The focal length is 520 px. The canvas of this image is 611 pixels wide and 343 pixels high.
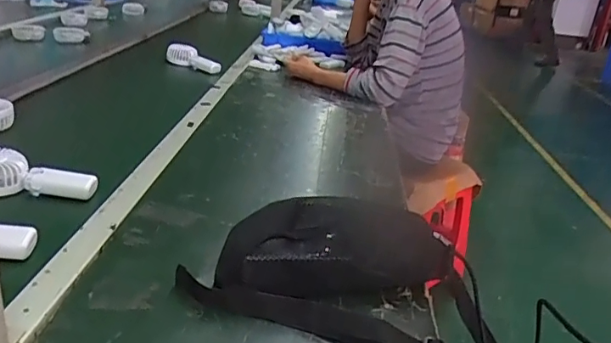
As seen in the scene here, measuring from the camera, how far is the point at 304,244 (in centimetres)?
57.4

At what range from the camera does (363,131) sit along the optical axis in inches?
44.17

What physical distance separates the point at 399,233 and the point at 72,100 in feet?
4.800

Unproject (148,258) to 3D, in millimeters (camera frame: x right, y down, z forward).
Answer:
(-186, 103, 614)

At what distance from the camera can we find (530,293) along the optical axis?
180.7cm

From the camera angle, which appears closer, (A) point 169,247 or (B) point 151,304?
(B) point 151,304

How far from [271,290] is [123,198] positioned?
29.5cm

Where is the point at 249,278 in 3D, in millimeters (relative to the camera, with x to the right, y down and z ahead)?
(-60, 113, 545)

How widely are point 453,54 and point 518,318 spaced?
2.916 ft

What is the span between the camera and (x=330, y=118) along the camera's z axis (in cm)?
115.5

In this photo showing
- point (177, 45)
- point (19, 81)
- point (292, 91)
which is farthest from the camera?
point (19, 81)

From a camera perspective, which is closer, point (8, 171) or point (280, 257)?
point (280, 257)

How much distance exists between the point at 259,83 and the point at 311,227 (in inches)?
32.37

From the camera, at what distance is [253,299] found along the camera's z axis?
54.1 cm

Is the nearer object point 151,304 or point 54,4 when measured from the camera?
point 151,304

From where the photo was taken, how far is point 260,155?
2.978ft

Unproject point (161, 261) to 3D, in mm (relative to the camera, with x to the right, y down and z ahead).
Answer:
(-169, 106, 608)

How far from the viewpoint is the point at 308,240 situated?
22.88 inches

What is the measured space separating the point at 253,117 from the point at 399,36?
471 millimetres

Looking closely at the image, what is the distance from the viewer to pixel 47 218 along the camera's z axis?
74.6cm

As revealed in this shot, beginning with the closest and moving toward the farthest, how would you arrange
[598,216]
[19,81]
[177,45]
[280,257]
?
1. [280,257]
2. [177,45]
3. [19,81]
4. [598,216]

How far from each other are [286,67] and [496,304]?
1.043 meters

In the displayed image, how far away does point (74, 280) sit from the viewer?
57.3 centimetres
